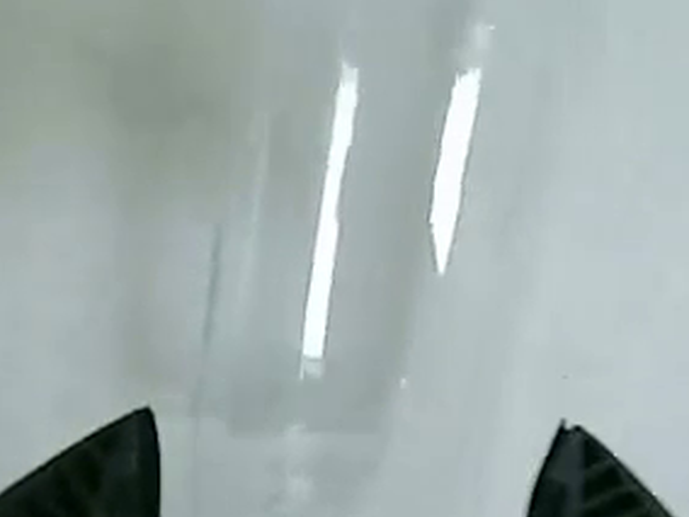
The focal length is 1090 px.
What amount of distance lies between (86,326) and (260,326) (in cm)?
2.7

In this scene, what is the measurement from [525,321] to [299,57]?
0.06 meters

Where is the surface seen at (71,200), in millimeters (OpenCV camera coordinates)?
(-41, -9, 162)

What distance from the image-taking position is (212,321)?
17.0cm

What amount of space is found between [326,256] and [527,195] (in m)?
0.03

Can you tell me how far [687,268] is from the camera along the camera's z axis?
0.18m

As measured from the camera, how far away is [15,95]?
15.7 centimetres

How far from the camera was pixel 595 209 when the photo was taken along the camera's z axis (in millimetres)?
175

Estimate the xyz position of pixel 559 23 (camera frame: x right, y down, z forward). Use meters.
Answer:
(0.031, -0.034, 0.166)

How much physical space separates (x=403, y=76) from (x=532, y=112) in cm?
2.0

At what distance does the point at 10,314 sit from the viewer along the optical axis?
0.541 feet

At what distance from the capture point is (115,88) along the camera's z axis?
15.9 cm

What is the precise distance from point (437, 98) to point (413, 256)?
0.02 metres

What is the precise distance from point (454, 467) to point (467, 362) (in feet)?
0.06

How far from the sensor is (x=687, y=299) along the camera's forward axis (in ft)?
0.59

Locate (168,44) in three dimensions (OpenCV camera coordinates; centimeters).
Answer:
(-2.5, -3.1, 15.8)

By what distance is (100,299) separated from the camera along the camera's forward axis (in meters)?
0.17

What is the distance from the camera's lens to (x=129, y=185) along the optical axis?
163 mm
